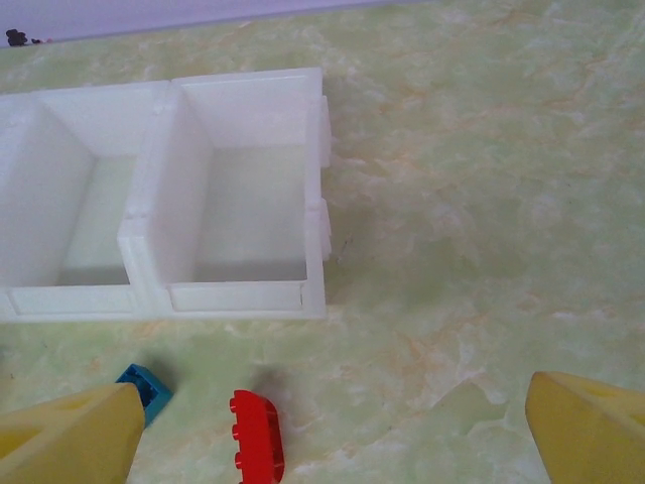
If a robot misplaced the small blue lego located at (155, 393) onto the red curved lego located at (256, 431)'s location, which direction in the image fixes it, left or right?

Left

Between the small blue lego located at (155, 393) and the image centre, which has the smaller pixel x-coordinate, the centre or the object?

The object

